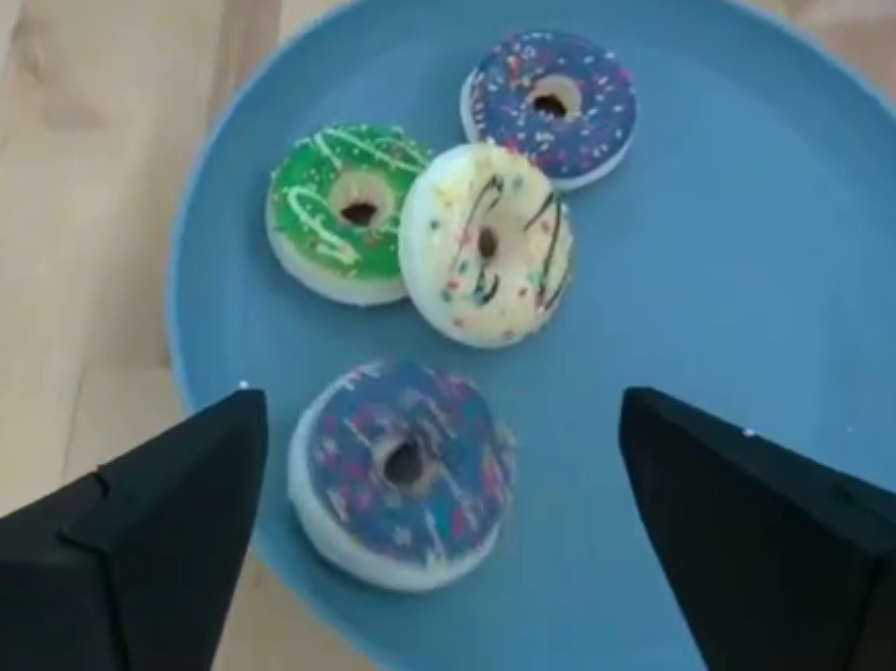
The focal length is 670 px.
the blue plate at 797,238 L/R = right
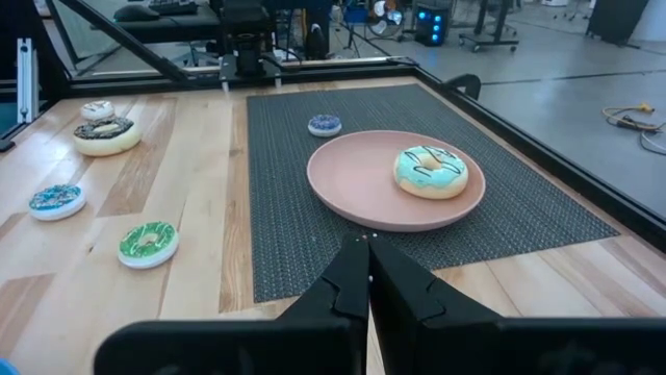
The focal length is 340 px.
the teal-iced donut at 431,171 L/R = right
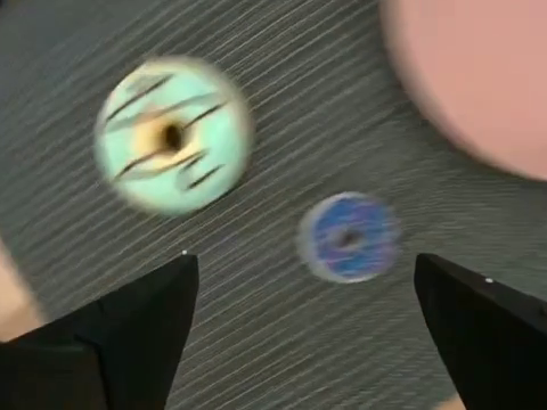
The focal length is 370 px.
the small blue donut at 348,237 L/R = right
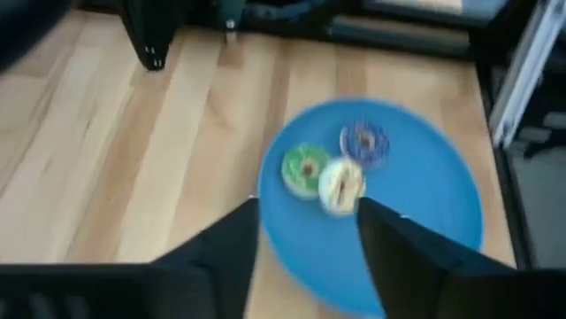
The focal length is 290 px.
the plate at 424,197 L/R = right
